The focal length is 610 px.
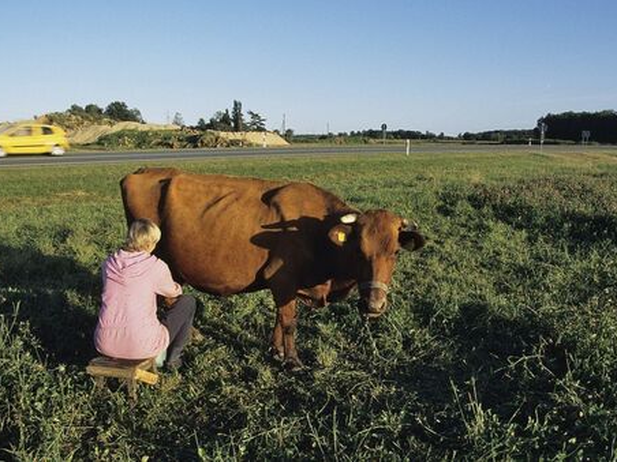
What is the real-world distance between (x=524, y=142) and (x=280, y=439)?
229 feet

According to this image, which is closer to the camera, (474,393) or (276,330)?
(474,393)

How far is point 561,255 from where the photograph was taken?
337 inches

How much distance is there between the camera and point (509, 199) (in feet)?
39.5

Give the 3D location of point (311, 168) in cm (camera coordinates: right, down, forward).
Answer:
(13, -234, 2262)

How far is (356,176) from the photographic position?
20064 millimetres

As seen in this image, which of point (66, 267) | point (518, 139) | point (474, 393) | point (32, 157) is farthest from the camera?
point (518, 139)

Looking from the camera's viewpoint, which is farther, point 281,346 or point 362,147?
point 362,147

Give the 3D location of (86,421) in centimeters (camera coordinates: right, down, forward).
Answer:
(-163, 140, 452)

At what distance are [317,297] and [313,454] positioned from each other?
6.40ft

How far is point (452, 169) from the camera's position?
2192cm

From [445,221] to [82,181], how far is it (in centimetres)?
1188

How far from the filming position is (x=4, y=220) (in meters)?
12.0

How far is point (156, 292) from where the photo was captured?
4962 millimetres

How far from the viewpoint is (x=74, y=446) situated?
4.22 m

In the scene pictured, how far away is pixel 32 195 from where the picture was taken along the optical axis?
16.1m

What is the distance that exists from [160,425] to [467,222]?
786 cm

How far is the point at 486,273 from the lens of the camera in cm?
806

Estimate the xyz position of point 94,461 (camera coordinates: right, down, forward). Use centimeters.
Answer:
(-139, 151, 402)

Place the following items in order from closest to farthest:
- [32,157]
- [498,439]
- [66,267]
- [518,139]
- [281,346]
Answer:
1. [498,439]
2. [281,346]
3. [66,267]
4. [32,157]
5. [518,139]

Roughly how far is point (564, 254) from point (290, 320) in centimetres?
487

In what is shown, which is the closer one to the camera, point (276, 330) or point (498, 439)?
point (498, 439)

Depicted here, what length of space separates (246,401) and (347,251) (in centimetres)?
153
